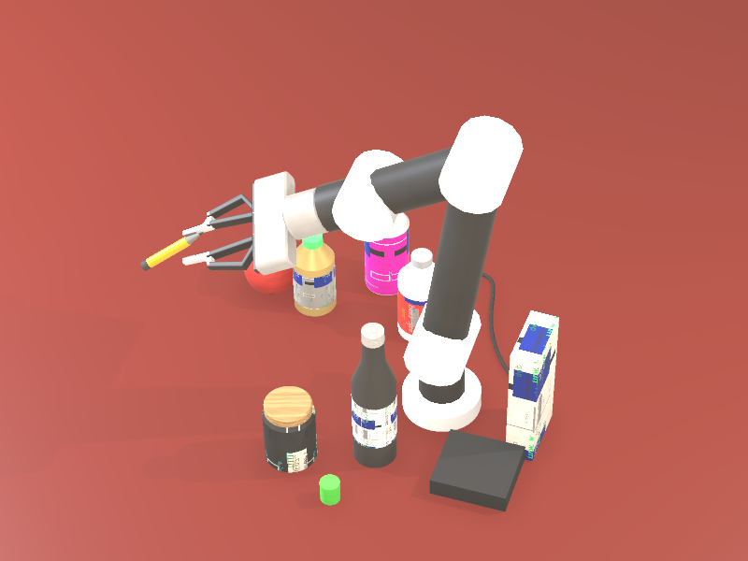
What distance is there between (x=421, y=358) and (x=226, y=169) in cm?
64.5

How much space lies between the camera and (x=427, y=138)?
3080mm

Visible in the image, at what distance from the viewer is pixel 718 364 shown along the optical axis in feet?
8.854

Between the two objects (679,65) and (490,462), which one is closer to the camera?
(490,462)

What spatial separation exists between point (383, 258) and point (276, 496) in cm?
41.6

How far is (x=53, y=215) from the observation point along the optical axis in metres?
2.954

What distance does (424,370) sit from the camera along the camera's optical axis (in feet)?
8.352

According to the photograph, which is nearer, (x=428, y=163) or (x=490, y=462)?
(x=428, y=163)

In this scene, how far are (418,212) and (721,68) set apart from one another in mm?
632

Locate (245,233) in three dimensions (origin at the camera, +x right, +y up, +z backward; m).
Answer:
(-0.198, 0.073, -2.917)

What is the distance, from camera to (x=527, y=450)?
8.388 ft

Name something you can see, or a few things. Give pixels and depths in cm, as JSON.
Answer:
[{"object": "box", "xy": [477, 469], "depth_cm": 252.2}, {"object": "bottle", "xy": [314, 278], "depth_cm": 272.9}]

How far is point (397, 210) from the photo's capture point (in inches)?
96.09

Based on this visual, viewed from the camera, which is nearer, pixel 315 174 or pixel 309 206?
pixel 309 206

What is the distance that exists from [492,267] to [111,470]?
0.664m

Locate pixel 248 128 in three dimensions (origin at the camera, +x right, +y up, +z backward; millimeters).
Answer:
(-206, 249, -3106)

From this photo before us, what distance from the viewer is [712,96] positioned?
3.152 metres

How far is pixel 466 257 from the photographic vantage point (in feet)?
7.892
